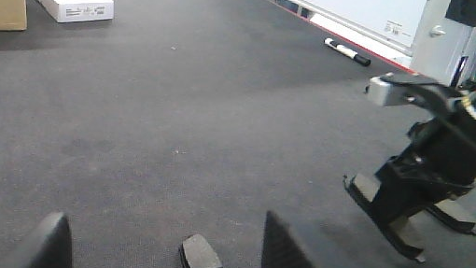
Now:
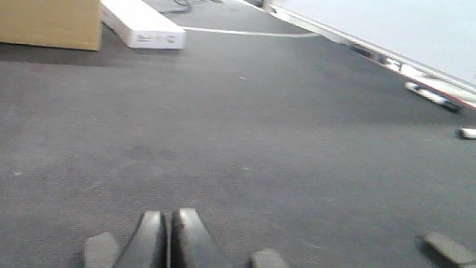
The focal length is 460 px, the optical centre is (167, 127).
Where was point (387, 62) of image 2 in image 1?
[309, 15]
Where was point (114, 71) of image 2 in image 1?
[44, 54]
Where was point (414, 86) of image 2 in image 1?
[331, 41]
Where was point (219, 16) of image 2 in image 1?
out of view
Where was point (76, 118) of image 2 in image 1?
[9, 115]
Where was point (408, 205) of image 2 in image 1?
[319, 171]
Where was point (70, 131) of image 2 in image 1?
[5, 131]
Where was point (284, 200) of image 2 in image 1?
[211, 181]
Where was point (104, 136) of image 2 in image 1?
[39, 133]
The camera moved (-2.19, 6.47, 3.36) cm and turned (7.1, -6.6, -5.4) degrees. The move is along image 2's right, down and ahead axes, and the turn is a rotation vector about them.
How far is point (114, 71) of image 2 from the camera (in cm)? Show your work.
Match in image 1: (44, 54)
Lens distortion: small
Without the rotation = (44, 54) rotated by (-7.1, 6.6, 5.4) degrees = (105, 104)
Shift in y = 104 - 71 = 33 px
Pixels from centre = 104 - 127 = -23 px
Depth = (focal length × move down - pixels from centre × move ahead) / shift = (460 × 6.47 - (-23) × 3.36) / 33 = (2976.2 - (-77.28)) / 33 = 3053.48 / 33 = 92.5 cm
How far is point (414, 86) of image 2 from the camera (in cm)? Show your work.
Match in image 1: (331, 41)
Lens distortion: small
Without the rotation = (331, 41) rotated by (-7.1, 6.6, 5.4) degrees = (396, 115)
Shift in y = 115 - 86 = 29 px
Pixels from centre = 115 - 127 = -12 px
Depth = (focal length × move down - pixels from centre × move ahead) / shift = (460 × 6.47 - (-12) × 3.36) / 29 = (2976.2 - (-40.32)) / 29 = 3016.52 / 29 = 104.0 cm
